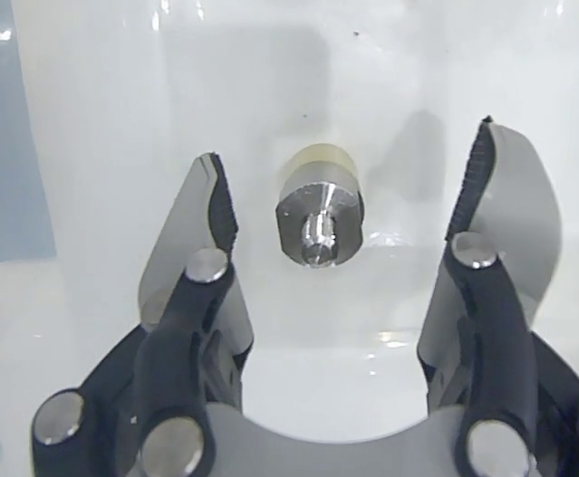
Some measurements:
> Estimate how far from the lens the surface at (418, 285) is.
I'd say 6.7 in.
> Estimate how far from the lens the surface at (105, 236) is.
I'd say 6.8 in.
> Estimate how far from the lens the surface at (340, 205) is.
I'd say 4.3 in.
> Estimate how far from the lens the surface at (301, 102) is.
I'd say 5.7 in.
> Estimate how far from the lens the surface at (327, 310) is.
I'd say 7.1 in.
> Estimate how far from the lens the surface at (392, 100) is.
I'd say 5.5 in.
